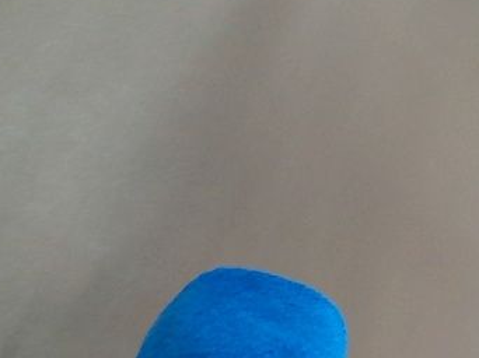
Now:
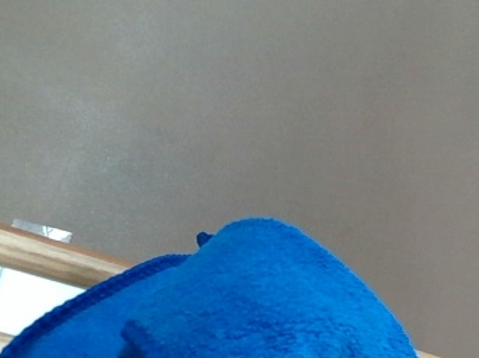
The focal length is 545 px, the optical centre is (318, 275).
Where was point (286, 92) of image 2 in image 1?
[156, 183]
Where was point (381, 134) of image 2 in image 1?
[250, 233]
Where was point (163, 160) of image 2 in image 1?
[6, 243]
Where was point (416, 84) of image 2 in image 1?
[298, 185]
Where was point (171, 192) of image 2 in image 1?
[9, 277]
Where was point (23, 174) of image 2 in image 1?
out of view
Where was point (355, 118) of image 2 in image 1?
[225, 214]
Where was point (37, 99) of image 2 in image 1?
out of view
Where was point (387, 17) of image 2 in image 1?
[280, 115]
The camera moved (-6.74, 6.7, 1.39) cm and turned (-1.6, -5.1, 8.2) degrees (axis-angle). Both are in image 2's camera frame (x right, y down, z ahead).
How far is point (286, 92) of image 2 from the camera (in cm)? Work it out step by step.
Same point in image 1: (156, 183)
Lens distortion: small
Corrected for the turn = (156, 183) rotated by (1.6, 5.1, -8.2) degrees = (195, 190)
Parallax in y = 190 - 92 = 98 px
Pixels from centre = 190 - 275 = -85 px
Depth = (focal length * move down - pixels from centre * move ahead) / parallax = (545 * 6.7 - (-85) * 1.39) / 98 = (3651.5 - (-118.15)) / 98 = 3769.65 / 98 = 38.5 cm
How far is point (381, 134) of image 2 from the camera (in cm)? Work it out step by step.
Same point in image 1: (250, 233)
Lens distortion: small
Corrected for the turn = (250, 233) rotated by (1.6, 5.1, -8.2) degrees = (292, 225)
Parallax in y = 225 - 134 = 91 px
Pixels from centre = 225 - 275 = -50 px
Depth = (focal length * move down - pixels from centre * move ahead) / parallax = (545 * 6.7 - (-50) * 1.39) / 91 = (3651.5 - (-69.5)) / 91 = 3721 / 91 = 40.9 cm
